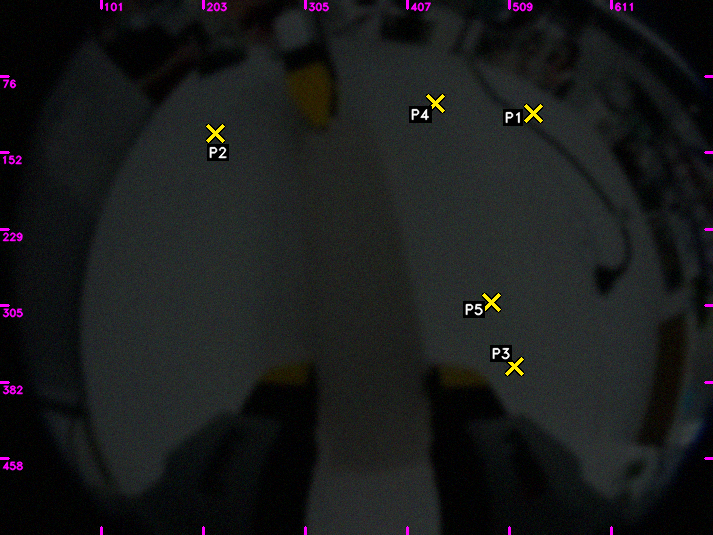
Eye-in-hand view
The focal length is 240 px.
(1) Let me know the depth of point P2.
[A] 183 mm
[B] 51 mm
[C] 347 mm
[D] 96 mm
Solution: A
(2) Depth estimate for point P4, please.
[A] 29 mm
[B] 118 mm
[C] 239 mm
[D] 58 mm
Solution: C
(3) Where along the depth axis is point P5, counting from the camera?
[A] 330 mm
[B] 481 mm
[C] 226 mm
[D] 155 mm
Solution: D
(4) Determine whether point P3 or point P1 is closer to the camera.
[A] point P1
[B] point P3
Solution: B
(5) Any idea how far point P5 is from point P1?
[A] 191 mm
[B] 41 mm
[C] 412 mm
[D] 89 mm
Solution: C
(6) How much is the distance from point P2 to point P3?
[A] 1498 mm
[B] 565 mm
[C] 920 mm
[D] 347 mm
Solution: D
